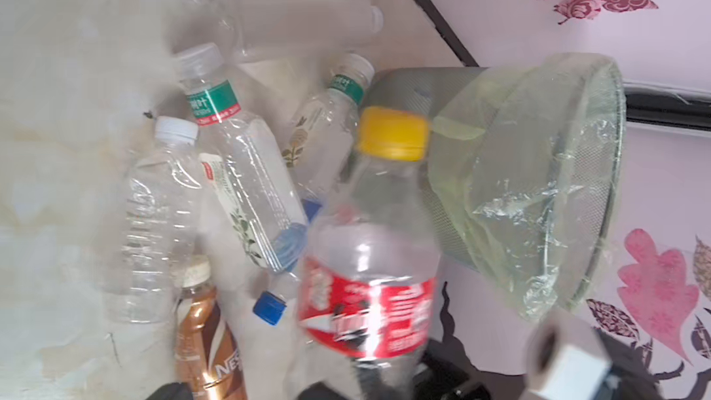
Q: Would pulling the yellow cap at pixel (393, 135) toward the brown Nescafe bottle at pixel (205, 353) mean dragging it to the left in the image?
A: yes
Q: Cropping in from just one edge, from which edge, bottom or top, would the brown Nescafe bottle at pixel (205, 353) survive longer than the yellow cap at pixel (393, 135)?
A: top
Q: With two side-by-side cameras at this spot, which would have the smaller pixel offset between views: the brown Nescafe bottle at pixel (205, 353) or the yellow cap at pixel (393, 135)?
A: the brown Nescafe bottle
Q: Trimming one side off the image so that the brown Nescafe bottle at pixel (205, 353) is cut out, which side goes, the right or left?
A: left
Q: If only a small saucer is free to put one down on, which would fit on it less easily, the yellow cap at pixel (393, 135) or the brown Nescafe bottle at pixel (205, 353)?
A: the brown Nescafe bottle
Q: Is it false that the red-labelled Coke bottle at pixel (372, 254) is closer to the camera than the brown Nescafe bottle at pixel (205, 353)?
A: no
